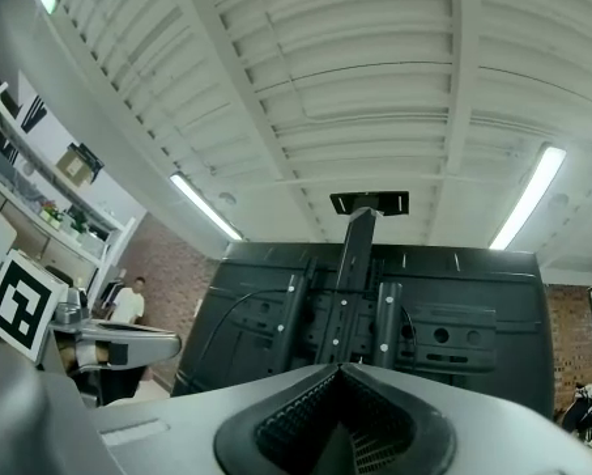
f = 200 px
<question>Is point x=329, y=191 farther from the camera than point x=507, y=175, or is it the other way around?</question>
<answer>Point x=329, y=191</answer>
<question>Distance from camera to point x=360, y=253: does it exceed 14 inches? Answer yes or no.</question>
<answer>Yes</answer>
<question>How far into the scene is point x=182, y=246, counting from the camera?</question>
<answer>179.7 inches</answer>
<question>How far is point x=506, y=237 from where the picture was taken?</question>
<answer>44.4 inches</answer>
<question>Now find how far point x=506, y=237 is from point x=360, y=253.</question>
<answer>69.7 inches</answer>
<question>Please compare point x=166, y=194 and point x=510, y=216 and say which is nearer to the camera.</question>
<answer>Point x=510, y=216</answer>
